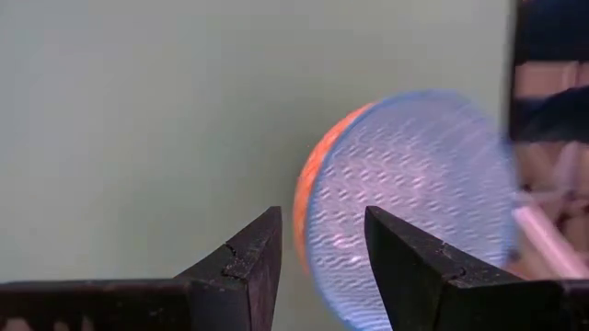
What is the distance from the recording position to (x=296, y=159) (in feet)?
0.69

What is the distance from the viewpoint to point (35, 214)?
6.21 inches

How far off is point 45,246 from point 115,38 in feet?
0.40

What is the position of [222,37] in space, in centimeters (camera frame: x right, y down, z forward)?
(-4.6, -8.2, 18.4)

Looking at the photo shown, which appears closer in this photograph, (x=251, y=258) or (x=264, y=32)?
(x=251, y=258)

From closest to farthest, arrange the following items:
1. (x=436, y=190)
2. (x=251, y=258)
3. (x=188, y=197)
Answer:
(x=251, y=258), (x=436, y=190), (x=188, y=197)

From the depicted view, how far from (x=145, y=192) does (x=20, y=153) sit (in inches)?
2.44

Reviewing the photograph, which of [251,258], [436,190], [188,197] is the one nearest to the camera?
[251,258]

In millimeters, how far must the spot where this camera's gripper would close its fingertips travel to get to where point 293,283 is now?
130

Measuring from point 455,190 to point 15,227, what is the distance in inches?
9.00

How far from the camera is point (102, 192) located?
0.17 m

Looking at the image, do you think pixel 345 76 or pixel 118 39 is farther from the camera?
pixel 345 76

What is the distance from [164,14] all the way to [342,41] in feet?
0.39

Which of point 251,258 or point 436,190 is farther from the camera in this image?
point 436,190

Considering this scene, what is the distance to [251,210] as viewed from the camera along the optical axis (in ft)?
0.67

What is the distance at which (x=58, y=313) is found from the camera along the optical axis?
36 mm

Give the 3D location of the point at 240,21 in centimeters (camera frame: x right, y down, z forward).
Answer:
(-3.6, -9.3, 18.7)

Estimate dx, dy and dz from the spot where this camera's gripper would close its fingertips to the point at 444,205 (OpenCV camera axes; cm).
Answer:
(6.4, -0.1, 3.9)

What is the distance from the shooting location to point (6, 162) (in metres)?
0.15

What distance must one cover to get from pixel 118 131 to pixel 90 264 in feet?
0.26

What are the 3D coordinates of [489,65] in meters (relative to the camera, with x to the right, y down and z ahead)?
(0.174, -0.094, 0.267)

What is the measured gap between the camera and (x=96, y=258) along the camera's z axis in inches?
6.74

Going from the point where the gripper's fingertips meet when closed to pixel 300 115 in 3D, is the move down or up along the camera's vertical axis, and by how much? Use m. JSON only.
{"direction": "up", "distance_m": 0.057}

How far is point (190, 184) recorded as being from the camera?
0.19m

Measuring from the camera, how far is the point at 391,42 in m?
0.23

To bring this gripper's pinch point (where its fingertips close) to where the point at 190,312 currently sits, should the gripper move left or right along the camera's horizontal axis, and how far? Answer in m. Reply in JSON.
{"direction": "left", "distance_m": 0.023}

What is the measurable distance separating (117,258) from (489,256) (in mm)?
203
